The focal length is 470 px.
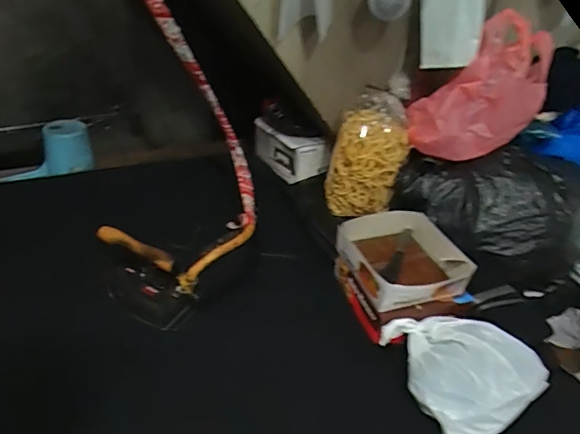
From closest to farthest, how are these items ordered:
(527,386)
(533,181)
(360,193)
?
1. (527,386)
2. (533,181)
3. (360,193)

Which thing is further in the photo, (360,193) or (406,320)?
(360,193)

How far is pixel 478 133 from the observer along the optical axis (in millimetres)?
1015

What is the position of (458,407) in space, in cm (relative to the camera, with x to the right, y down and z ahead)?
(25.7, 29.2, 72.3)

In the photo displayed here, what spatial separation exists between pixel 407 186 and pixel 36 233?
85.0 centimetres

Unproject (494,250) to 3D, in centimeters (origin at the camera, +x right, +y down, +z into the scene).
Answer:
(42.2, 7.0, 97.4)

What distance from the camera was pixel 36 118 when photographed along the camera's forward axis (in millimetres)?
1436

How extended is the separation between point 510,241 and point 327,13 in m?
0.622

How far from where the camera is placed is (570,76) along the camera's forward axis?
52.35 inches

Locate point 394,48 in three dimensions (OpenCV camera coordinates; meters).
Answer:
(0.254, -0.411, 1.143)

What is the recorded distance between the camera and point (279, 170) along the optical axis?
127.9 cm

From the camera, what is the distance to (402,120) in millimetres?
1072

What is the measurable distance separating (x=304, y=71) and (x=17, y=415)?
2.979 feet

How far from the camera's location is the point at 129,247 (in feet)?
2.871

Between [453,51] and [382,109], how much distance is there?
0.188 metres

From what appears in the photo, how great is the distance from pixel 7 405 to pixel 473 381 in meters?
0.801

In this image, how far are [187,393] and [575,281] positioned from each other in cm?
90.9

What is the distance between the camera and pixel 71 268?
0.940 metres

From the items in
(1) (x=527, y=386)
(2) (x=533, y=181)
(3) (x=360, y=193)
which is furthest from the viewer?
(3) (x=360, y=193)

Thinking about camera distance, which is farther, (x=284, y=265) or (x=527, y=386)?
(x=284, y=265)

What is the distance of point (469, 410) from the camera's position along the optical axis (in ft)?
2.360

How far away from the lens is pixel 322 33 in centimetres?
102.5

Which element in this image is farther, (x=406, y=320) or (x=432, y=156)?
(x=432, y=156)
